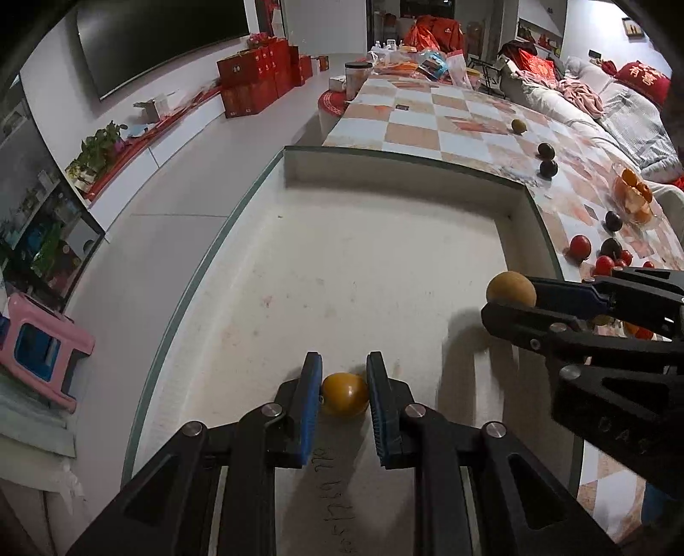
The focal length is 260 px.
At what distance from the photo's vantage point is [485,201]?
0.184 m

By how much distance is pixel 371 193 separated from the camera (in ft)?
0.662

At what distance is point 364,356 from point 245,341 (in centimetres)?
6.6

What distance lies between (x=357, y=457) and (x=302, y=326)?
7.4 centimetres

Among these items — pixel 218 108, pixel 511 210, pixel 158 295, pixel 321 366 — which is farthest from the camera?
pixel 218 108

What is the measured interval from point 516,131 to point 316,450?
18.82 inches

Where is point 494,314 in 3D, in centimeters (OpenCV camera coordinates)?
(7.3, 1.1, 11.4)

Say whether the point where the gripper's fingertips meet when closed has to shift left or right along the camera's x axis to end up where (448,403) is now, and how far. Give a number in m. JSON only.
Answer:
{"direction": "right", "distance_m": 0.052}

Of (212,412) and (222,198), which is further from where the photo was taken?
(222,198)

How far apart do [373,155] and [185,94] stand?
2.187 meters

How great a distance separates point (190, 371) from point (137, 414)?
0.129ft

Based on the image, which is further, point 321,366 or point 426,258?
point 426,258

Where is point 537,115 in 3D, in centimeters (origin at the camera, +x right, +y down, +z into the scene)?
(41.2, -37.8, 35.1)

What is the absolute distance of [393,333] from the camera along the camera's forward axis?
0.138m

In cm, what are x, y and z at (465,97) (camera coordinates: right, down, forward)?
(23.3, -37.6, 36.4)

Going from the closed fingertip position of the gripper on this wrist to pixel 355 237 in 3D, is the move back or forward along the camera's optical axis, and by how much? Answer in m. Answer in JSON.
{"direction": "forward", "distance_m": 0.046}

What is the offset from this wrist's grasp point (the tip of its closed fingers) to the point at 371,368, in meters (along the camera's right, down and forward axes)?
(0.011, -0.004, -0.026)

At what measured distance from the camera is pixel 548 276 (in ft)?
0.434

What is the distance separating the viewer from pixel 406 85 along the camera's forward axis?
388 millimetres

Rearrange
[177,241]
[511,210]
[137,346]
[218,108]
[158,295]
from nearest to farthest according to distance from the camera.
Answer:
[511,210]
[137,346]
[158,295]
[177,241]
[218,108]

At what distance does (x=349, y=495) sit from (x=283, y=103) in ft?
7.849

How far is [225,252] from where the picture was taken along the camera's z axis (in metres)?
0.138

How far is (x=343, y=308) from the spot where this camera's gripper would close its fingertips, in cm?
3.1

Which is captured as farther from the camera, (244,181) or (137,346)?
(244,181)

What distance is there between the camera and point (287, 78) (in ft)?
5.926

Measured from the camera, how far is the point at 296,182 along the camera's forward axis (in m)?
0.209

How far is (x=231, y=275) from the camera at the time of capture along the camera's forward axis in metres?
0.148
